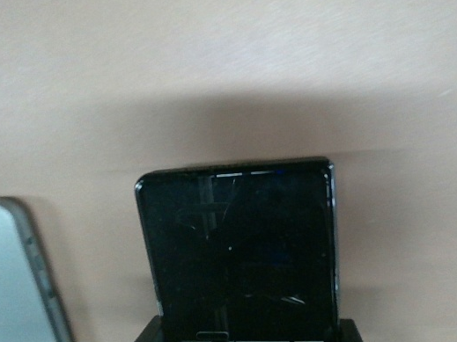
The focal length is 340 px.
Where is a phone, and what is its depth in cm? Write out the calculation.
Position in the image: (240, 236)
Endpoints: (157, 293), (337, 286)
Size in pixels = √((337 − 157)² + (293 − 286)²) = 180 px
Physical size ≈ 6.8 cm
Depth = focal length × physical size / size in pixels = 340 × 6.8 / 180 = 12.8 cm
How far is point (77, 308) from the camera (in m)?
0.177
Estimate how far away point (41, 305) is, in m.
0.170
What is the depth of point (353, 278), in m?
0.162
